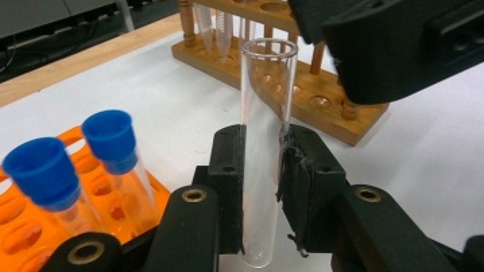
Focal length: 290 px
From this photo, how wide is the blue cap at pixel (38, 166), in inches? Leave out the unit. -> 0.6
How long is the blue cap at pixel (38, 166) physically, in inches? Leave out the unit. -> 0.9
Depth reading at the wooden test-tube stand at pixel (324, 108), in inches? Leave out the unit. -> 10.2
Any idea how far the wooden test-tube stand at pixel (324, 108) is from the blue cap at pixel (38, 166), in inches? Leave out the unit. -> 8.8
